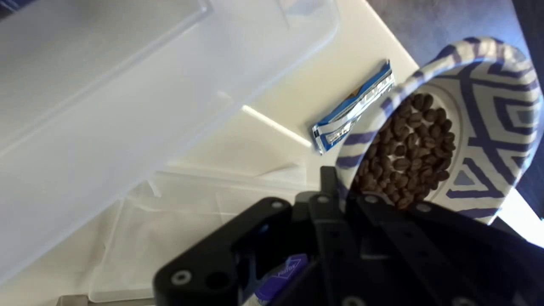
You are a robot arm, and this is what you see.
**Could you tell me how far apart the plate near x=505, y=145 and the point at x=102, y=243 really are? In inches, please. No need to be exact. Spell it out.**
Fourteen inches

**How far away does the plate near x=505, y=145 sit from the point where this was shot? In inches, please. No need to be exact. Spell it out.**
Seven inches

**How far does the camera sit from the point at x=306, y=101? In inches, please. No need to be exact. Spell it out.**
Fourteen inches

**Given the point at x=157, y=96 and the point at x=300, y=131, return the one farther from the camera.**
The point at x=300, y=131

**Based on this photo, what's the distance between the point at x=253, y=153 and the point at x=306, y=101? In inches, please. No need to be exact. Spell it out.**
Three inches

**What is the distance between the camera and the point at x=253, y=153? In inches, please. No need to be exact. Spell it out.**
Fourteen inches

**Estimate the distance from the camera to the point at x=102, y=243. In inches, please. No need to be exact. Spell it out.**
Twelve inches

**Taking 3.9 inches as the threshold, is the point at x=408, y=198 beyond it from the camera?**
Yes

